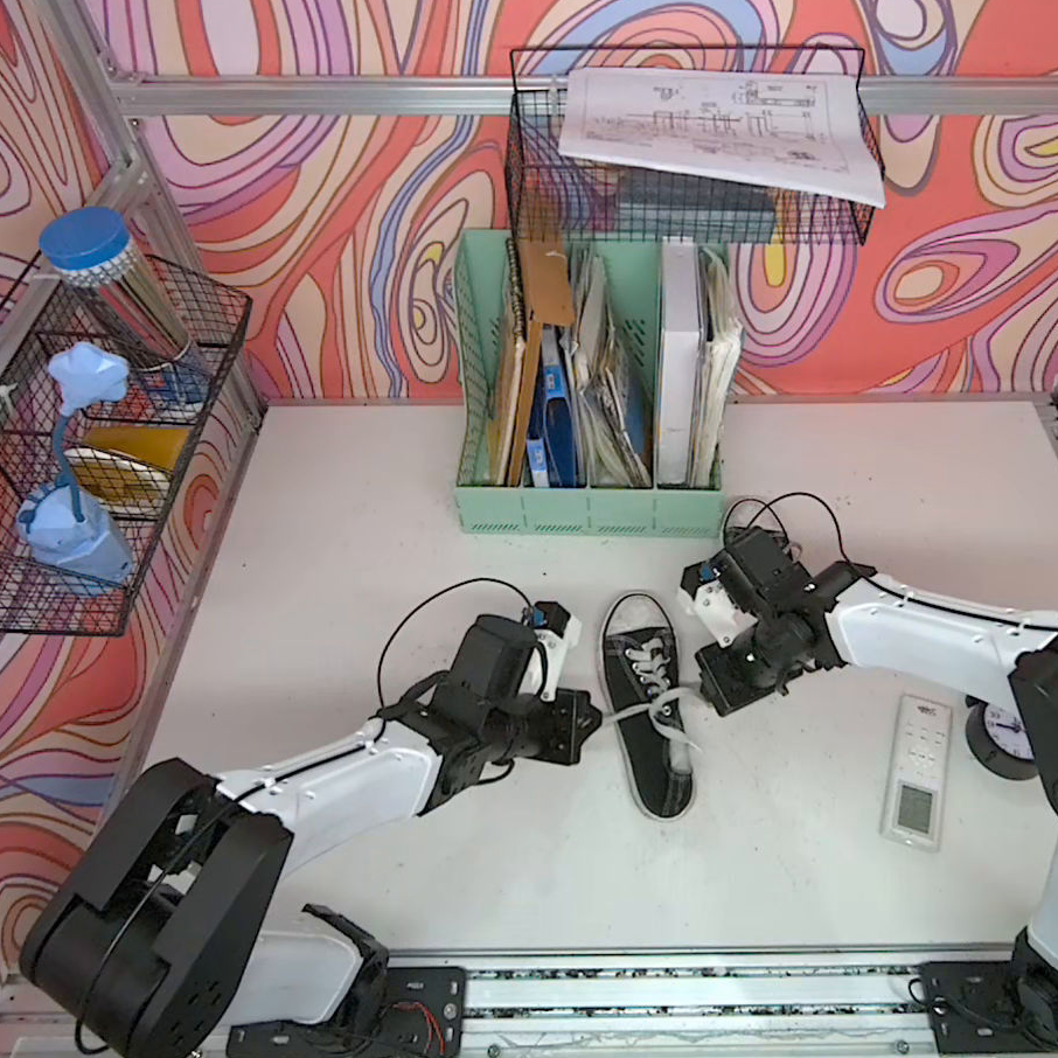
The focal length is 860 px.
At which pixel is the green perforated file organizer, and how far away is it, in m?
(481, 507), 1.040 m
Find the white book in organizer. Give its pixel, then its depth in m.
(670, 470), 1.101 m
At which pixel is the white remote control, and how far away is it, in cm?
(913, 789), 85.8 cm
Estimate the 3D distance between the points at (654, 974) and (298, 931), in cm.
34.5
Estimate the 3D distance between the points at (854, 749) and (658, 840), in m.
0.23
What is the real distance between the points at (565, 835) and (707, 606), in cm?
26.7
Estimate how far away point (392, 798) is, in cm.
59.4
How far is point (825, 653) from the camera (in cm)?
69.0
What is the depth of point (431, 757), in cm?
61.9
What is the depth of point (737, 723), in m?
0.92
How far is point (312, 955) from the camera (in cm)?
58.4
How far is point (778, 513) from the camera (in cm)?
105.7
